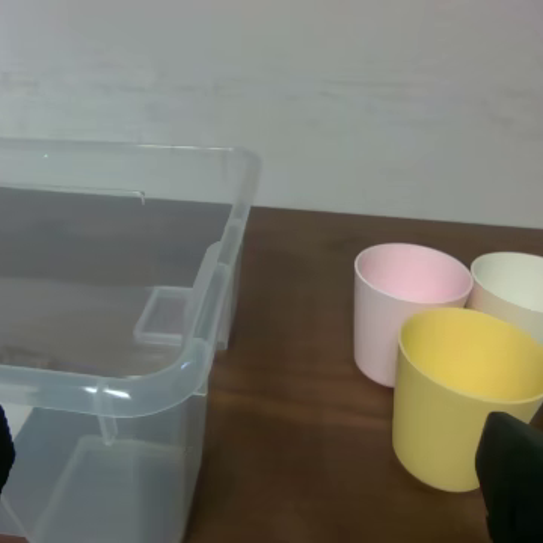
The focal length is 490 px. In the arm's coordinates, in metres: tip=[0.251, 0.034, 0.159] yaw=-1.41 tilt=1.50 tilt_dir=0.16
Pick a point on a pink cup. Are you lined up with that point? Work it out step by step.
Pink cup: at (414, 279)
Going straight down, the gripper lands: below the image
Offset right in the image ≈ 0.122 m
Offset up in the image ≈ 0.240 m
Image right, in the arm's axes = (cos(yaw), sin(yaw)) = (cos(-1.41), sin(-1.41)) = (0.160, -0.987)
Image up, in the arm's axes = (-sin(yaw), cos(yaw)) = (0.987, 0.160)
Move = offset right · image right + offset up · image up = 0.122 · (0.160, -0.987) + 0.240 · (0.987, 0.160) = (0.256, -0.082) m
Goal = tip + move = (0.251, 0.034) + (0.256, -0.082) = (0.507, -0.048) m
Length of the move = √(0.256² + (-0.082)²) = 0.269 m
Lined up (within 0.02 m)? 0.269 ≥ 0.02, so no
